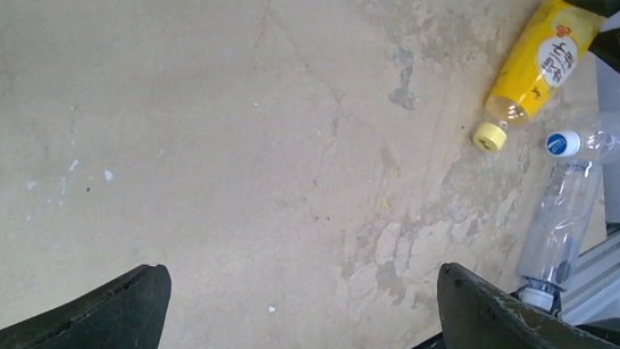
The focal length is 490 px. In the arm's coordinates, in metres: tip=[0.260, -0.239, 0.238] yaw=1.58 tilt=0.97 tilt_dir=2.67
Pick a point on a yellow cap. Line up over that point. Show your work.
Yellow cap: at (491, 135)
Where the gripper would land: (128, 220)
Error right in the picture: about 0.359 m
Error up in the picture: about 0.077 m
Picture right, in the arm's axes = (cos(yaw), sin(yaw)) = (cos(1.58), sin(1.58)) = (-0.009, 1.000)
Picture up, in the arm's axes = (-sin(yaw), cos(yaw)) = (-1.000, -0.009)
Move = error right * picture right + error up * picture up = 0.359 * (-0.009, 1.000) + 0.077 * (-1.000, -0.009) = (-0.080, 0.358) m
Target = tip + move = (0.260, -0.239) + (-0.080, 0.358) = (0.180, 0.119) m
Length of the move = sqrt((-0.080)^2 + 0.358^2) = 0.367 m
Lined up already (within 0.02 m)? 0.367 >= 0.02, so no
